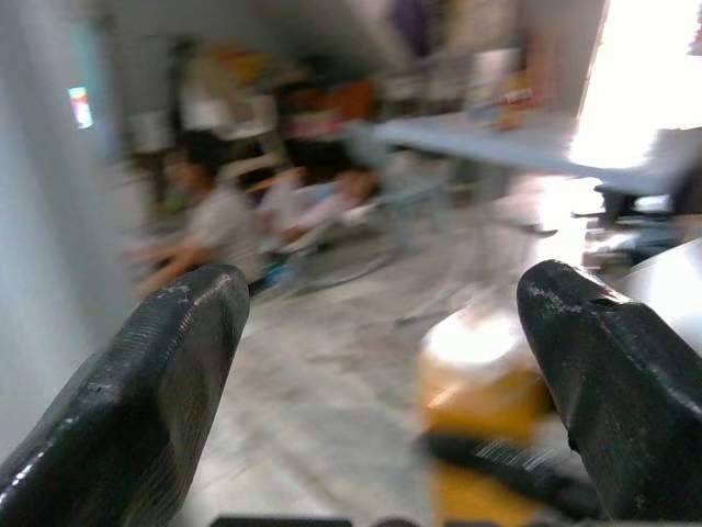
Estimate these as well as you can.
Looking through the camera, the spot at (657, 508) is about 0.063 meters away.
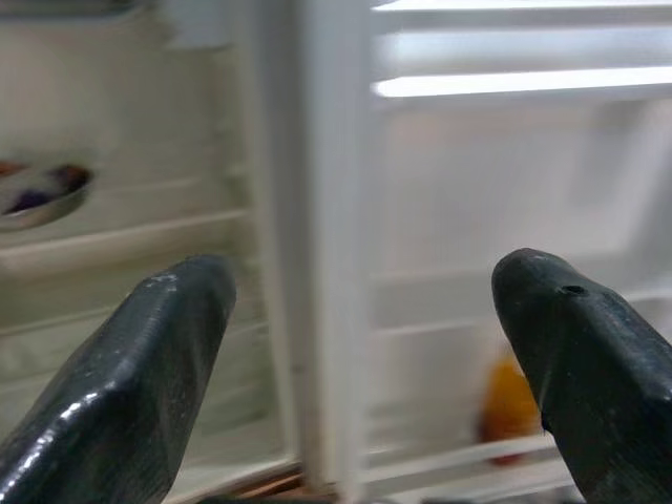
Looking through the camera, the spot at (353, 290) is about 0.360 meters away.
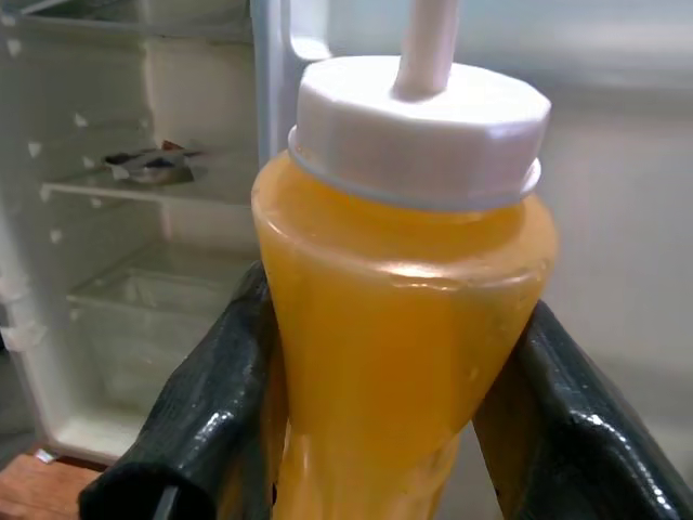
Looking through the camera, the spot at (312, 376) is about 0.067 meters away.
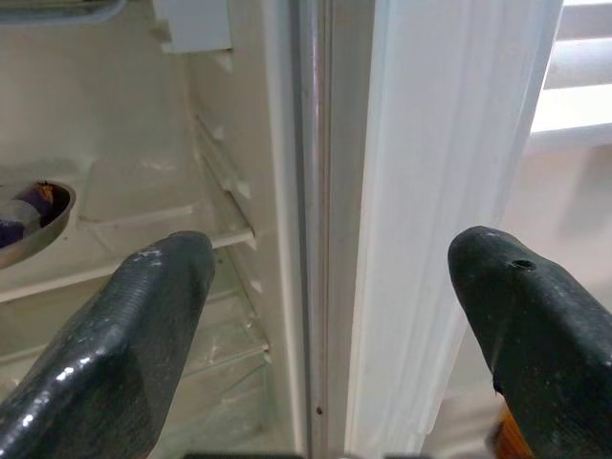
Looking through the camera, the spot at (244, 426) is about 0.614 meters away.
